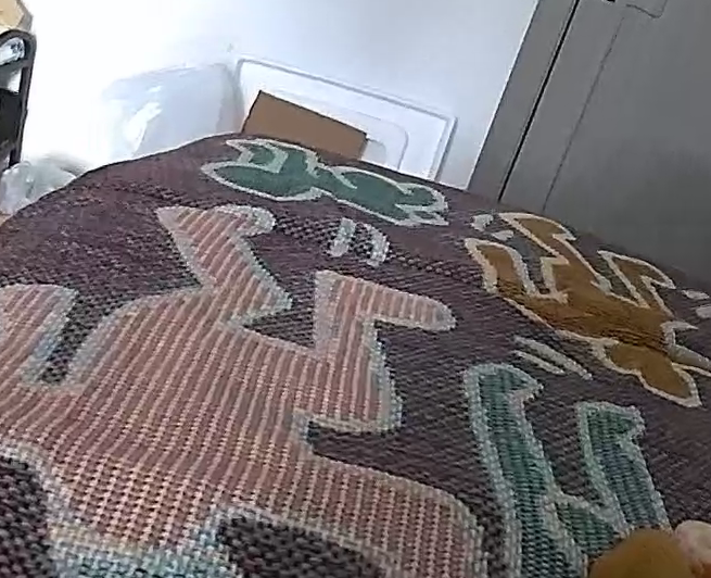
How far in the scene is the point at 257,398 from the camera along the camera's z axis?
0.785ft

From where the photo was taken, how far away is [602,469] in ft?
0.844

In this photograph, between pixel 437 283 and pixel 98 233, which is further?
pixel 437 283

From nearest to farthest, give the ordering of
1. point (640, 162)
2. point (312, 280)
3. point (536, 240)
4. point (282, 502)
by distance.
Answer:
point (282, 502) → point (312, 280) → point (536, 240) → point (640, 162)

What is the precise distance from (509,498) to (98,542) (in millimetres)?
118

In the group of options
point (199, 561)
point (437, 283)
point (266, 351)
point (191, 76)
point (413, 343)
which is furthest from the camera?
point (191, 76)

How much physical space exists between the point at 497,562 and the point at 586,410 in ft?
0.341

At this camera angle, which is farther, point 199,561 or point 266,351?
point 266,351

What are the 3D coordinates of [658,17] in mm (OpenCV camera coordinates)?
(604, -580, 1521)

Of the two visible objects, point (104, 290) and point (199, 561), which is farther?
point (104, 290)

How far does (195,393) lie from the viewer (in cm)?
23.2

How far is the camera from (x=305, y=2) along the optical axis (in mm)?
1599

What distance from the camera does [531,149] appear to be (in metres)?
1.663

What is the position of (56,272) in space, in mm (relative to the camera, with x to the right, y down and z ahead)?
(-106, -9, 276)

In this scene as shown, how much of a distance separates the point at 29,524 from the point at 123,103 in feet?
4.942

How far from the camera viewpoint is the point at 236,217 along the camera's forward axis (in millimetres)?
354

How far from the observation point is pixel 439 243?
0.391m

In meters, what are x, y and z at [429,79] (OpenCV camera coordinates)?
(0.147, -0.437, 1.637)

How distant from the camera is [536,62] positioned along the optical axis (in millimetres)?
1591

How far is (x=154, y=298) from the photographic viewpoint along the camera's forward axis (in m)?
0.278

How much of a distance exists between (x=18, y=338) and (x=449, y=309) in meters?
0.174

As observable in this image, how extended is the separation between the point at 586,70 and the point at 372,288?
141.1cm

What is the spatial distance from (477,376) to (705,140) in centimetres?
153.8
